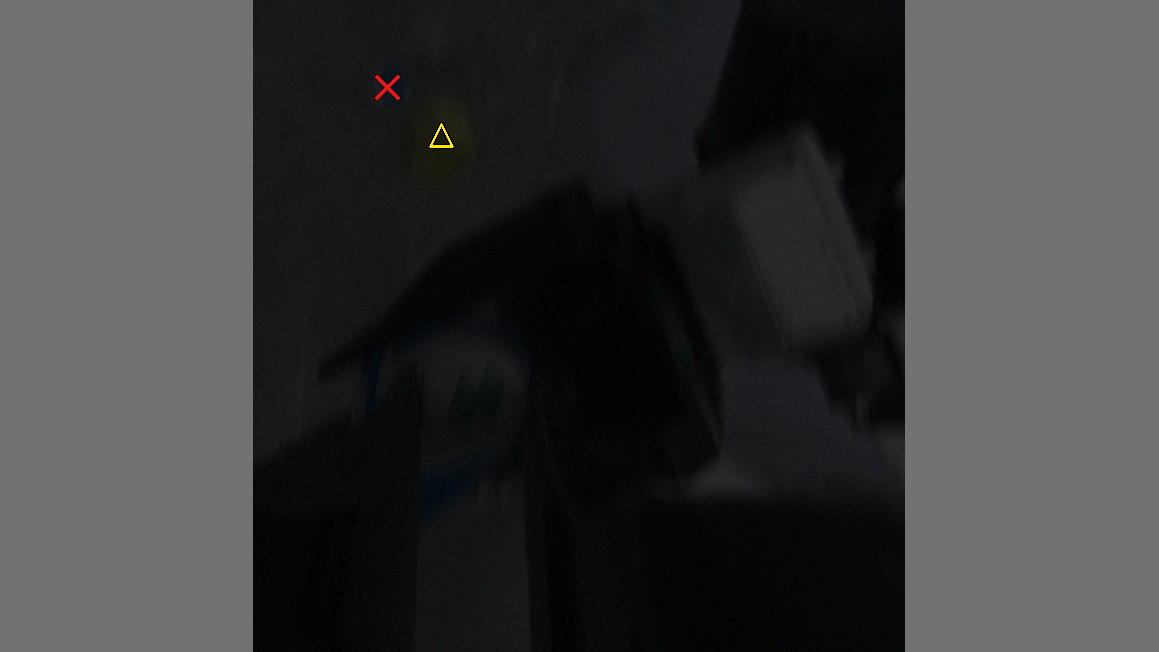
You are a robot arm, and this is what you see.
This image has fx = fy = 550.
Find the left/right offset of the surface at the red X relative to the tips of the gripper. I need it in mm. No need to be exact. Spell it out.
Eighty-three millimetres left

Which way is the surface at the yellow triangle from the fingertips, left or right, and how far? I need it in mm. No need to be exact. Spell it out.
Forty-four millimetres left

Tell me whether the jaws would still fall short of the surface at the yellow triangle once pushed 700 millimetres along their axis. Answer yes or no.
No

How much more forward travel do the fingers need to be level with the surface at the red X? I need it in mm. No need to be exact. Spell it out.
Two hundred ninety-nine millimetres

